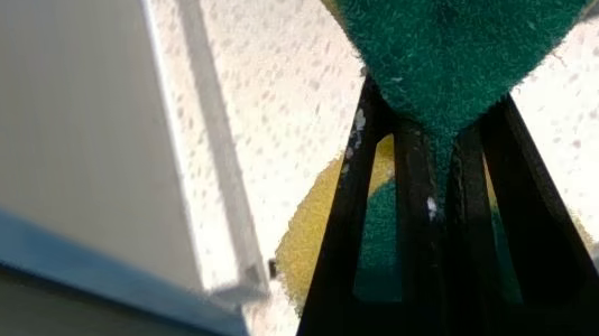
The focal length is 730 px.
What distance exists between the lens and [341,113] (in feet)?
1.086

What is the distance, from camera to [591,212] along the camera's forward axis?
29.5 cm

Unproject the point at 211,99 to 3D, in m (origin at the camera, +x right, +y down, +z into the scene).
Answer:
(-0.038, -0.031, 0.327)

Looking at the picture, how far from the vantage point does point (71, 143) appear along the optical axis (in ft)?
0.695

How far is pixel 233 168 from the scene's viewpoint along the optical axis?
12.71 inches

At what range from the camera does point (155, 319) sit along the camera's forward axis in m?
0.281

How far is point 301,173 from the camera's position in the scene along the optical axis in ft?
1.075

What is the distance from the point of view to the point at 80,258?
0.200 m

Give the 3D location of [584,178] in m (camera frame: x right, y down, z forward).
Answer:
(0.121, 0.005, 0.299)

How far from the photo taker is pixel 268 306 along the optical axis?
0.313m

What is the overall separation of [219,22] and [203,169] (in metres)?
0.100

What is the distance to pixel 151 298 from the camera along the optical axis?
25.0 centimetres

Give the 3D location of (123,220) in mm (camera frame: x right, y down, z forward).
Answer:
(-53, 15, 229)
